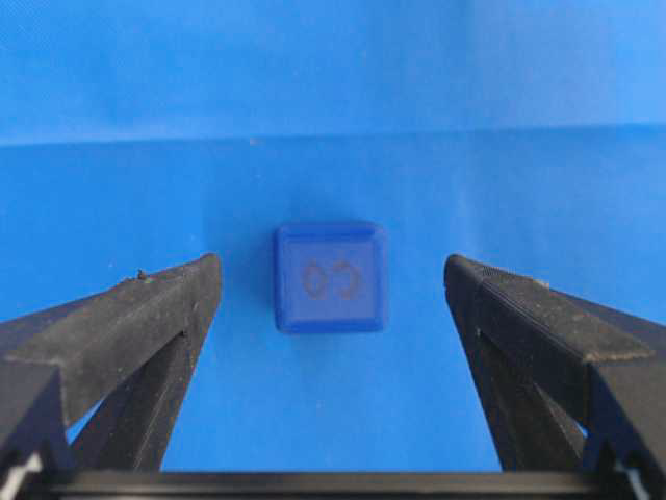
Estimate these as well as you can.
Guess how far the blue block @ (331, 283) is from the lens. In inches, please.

9

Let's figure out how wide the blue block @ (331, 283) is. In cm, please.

4

